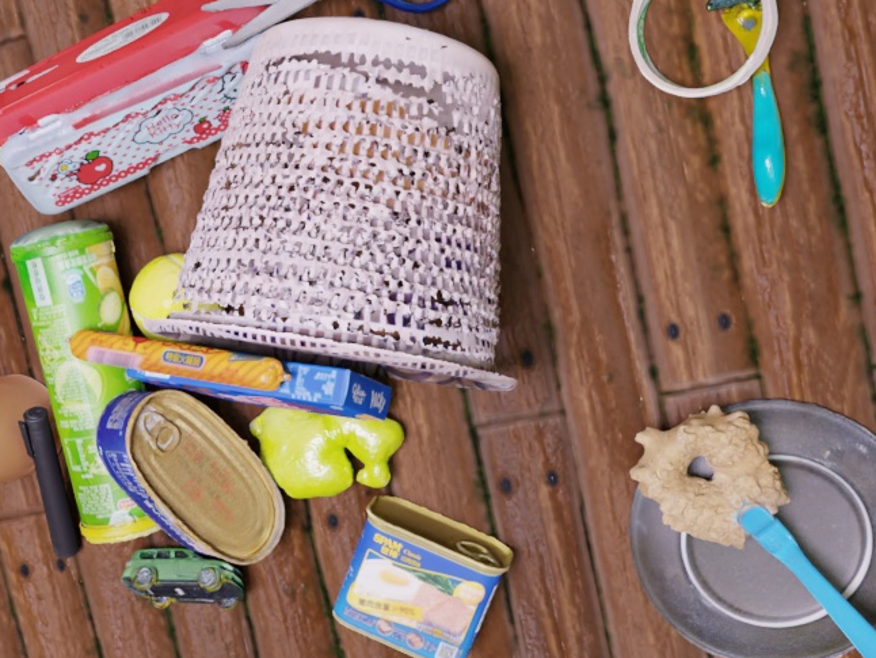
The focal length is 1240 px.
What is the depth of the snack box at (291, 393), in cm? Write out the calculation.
Edge pixels: (129, 371), (391, 403)
True size parallel to the image plane ≈ 17.5 cm
Size in the image = √((391 - 129)² + (403 - 371)²) = 264 px
Distance = focal length × true size / size in the image = 1240 × 17.5 / 264 = 82.2 cm
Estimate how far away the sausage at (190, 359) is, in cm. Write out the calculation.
Edge pixels: (70, 344), (285, 376)
True size parallel to the image plane ≈ 13.9 cm
Size in the image = √((285 - 70)² + (376 - 344)²) = 217 px
Distance = focal length × true size / size in the image = 1240 × 13.9 / 217 = 79.4 cm
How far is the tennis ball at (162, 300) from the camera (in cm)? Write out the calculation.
Edge pixels: (160, 255), (185, 341)
True size parallel to the image plane ≈ 6.1 cm
Size in the image = √((185 - 160)² + (341 - 255)²) = 90 px
Distance = focal length × true size / size in the image = 1240 × 6.1 / 90 = 84.0 cm
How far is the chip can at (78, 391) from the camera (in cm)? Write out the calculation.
Edge pixels: (54, 224), (135, 540)
True size parallel to the image plane ≈ 22.9 cm
Size in the image = √((135 - 54)² + (540 - 224)²) = 326 px
Distance = focal length × true size / size in the image = 1240 × 22.9 / 326 = 87.1 cm
